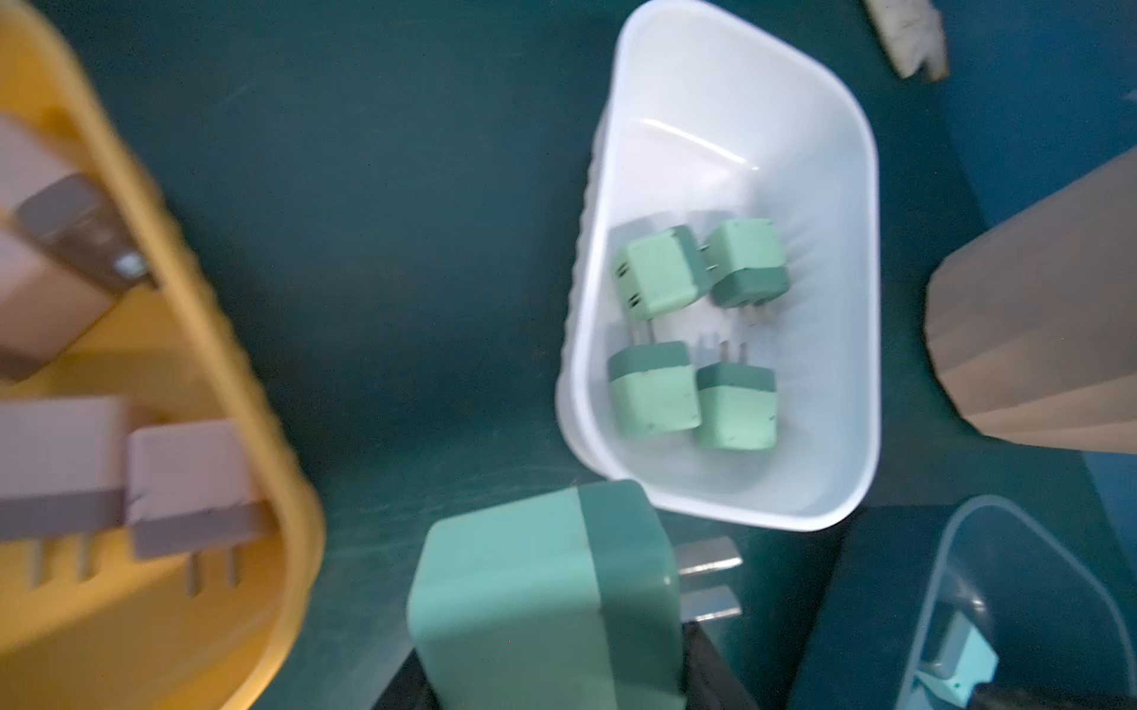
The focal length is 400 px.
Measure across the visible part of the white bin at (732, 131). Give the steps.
Physical size ≈ 24.4 cm
Edge pixels: (704, 516), (770, 35)
Size in pixels = √((770 − 704)² + (516 − 35)²) = 486 px
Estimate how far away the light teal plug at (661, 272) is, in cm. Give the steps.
Physical size ≈ 5.0 cm
Edge pixels: (617, 287), (702, 259)
Size in pixels = √((702 − 617)² + (287 − 259)²) = 89 px
Distance = focal length × physical size ÷ size in pixels = 400 × 5.0 ÷ 89 = 22.5 cm
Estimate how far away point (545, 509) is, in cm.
7.2
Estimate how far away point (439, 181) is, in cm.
21.7
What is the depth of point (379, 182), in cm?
20.8
